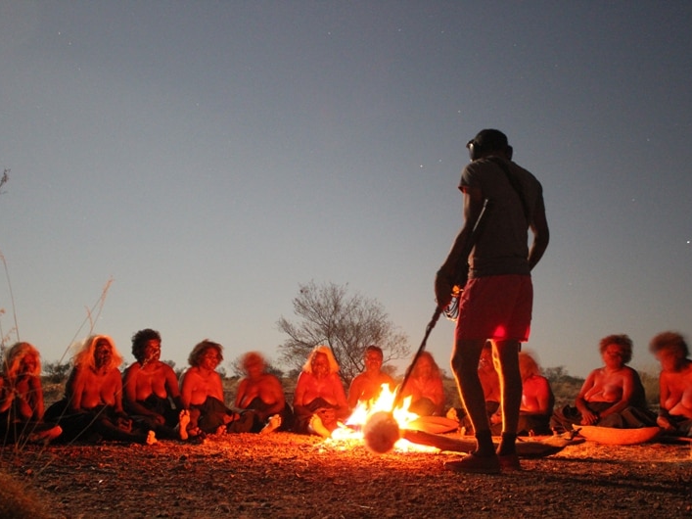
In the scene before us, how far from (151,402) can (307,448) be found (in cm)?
240

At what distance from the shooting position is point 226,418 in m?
7.92

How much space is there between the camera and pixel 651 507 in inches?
136

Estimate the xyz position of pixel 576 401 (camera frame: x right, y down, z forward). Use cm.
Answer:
(270, 166, 840)

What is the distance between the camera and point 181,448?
20.9ft

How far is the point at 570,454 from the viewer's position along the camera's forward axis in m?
5.95

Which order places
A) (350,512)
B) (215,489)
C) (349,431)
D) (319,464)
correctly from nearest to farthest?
(350,512) → (215,489) → (319,464) → (349,431)

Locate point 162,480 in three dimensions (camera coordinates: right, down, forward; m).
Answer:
(-1.10, 1.33, 4.37)

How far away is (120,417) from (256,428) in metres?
1.85

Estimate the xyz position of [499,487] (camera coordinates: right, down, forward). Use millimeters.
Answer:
(831, 1230, 3890)

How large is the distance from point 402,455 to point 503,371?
134cm

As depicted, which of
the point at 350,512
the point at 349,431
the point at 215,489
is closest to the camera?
the point at 350,512

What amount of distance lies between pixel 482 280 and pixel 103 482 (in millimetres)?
2550

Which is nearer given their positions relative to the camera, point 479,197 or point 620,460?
point 479,197

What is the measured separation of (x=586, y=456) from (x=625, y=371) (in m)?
2.90

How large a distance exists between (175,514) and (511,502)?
5.31 ft

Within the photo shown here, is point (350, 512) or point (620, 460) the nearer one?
point (350, 512)

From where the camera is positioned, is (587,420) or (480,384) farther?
(587,420)

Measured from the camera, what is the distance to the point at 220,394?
27.5 ft

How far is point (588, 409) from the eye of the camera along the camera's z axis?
26.9 ft

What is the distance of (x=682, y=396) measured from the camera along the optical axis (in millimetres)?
7761

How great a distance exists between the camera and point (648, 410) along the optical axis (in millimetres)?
7889

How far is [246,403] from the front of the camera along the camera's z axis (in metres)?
8.84
